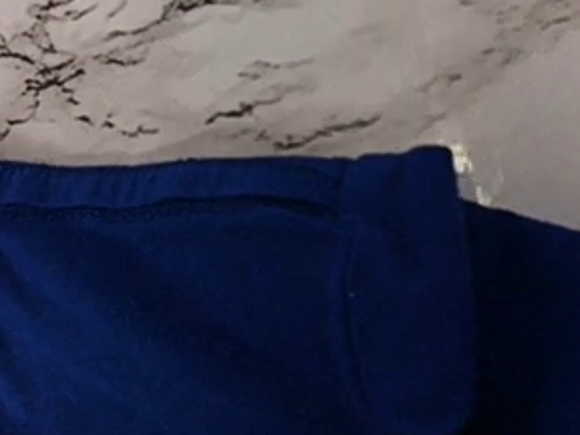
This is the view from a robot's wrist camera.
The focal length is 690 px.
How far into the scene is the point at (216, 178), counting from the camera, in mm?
114 mm
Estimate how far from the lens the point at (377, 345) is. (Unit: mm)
97 mm
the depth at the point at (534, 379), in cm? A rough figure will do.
9 cm
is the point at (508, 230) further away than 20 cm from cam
no
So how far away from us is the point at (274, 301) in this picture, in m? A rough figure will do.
0.11 m
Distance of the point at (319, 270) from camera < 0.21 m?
yes
